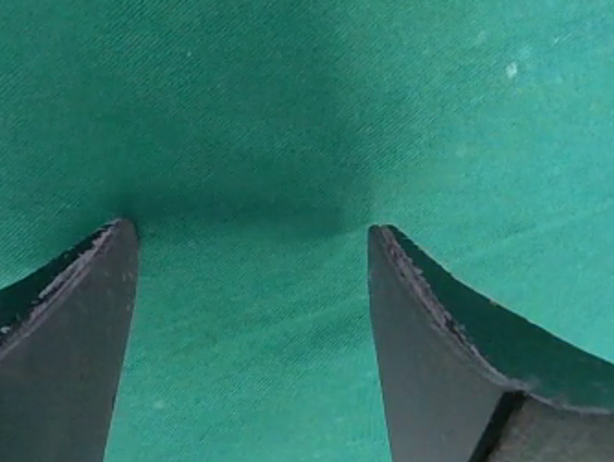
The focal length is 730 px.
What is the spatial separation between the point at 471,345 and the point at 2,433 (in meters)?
0.05

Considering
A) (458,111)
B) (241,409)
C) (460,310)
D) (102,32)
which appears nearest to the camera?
(460,310)

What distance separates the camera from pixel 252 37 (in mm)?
130

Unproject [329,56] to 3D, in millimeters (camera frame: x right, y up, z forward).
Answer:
(4, 33, 136)

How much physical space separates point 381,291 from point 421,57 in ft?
0.15

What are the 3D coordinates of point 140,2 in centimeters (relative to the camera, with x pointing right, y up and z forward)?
(-2.9, 4.0, 12.1)

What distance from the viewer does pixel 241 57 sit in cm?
13.2

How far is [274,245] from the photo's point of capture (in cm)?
16.0

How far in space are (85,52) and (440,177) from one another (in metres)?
0.08

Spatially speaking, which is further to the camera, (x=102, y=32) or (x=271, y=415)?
(x=271, y=415)

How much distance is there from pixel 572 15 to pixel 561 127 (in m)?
0.03

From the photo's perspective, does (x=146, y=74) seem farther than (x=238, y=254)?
No

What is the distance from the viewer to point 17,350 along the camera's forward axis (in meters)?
0.08

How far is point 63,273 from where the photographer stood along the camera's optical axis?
11.1 centimetres

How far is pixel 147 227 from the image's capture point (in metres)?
0.15

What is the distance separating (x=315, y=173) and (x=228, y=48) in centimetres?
3.4

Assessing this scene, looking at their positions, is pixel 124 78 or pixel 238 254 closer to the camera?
pixel 124 78

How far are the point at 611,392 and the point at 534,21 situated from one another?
94 millimetres

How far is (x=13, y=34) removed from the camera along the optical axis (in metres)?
0.12

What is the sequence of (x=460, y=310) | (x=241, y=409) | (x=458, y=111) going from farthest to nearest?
1. (x=241, y=409)
2. (x=458, y=111)
3. (x=460, y=310)

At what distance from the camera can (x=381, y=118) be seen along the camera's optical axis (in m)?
0.15

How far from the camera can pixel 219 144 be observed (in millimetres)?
142

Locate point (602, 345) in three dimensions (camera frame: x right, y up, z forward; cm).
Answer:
(8.2, -3.1, 20.8)
